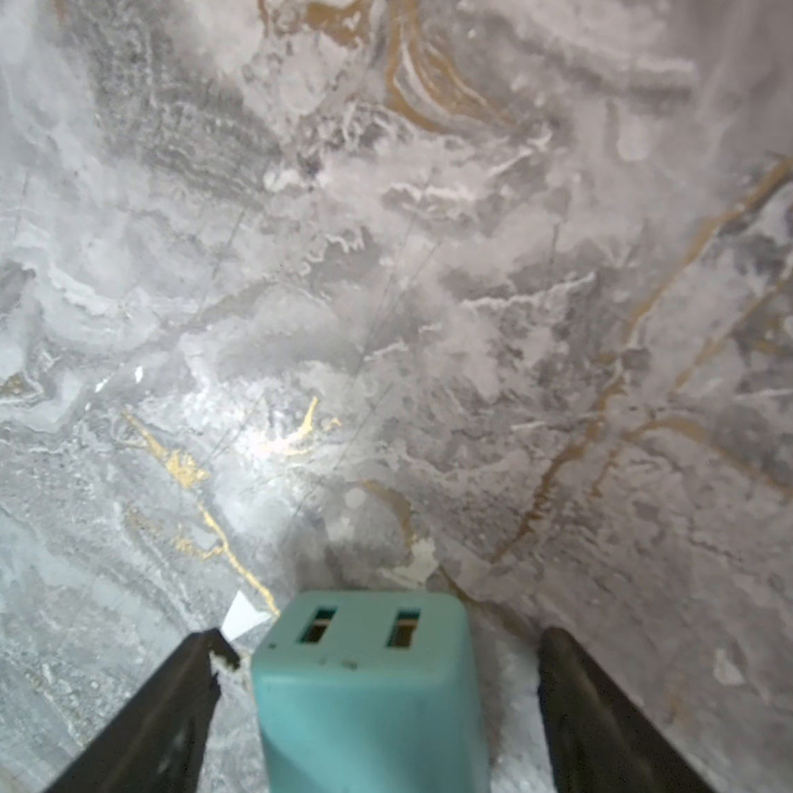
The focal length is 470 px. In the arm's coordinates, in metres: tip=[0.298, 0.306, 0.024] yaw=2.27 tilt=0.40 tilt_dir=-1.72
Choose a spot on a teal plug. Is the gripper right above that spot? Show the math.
Teal plug: pixel (366, 705)
Spot straight below the gripper: (388, 662)
Gap right in the image ≈ 0.000 m
Gap up in the image ≈ 0.004 m
Image right, in the arm's axes = (cos(yaw), sin(yaw)) = (cos(2.27), sin(2.27)) = (-0.644, 0.765)
Image up, in the arm's axes = (-sin(yaw), cos(yaw)) = (-0.765, -0.644)
Move = gap right × image right + gap up × image up = 0.000 × (-0.644, 0.765) + 0.004 × (-0.765, -0.644) = (-0.003, -0.003) m
Goal = tip + move = (0.298, 0.306) + (-0.003, -0.003) = (0.295, 0.303) m
Length of the move = √((-0.003)² + (-0.003)²) = 0.004 m
Lined up (within 0.02 m)? 0.004 < 0.02, so yes
